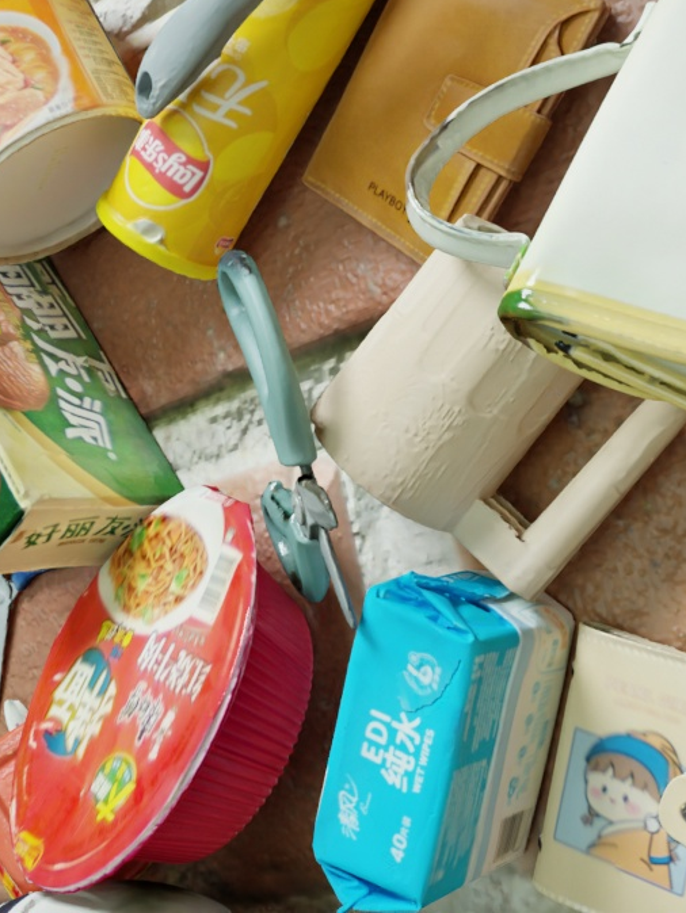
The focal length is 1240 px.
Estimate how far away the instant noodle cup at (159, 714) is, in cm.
57.7
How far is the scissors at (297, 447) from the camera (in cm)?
53.2
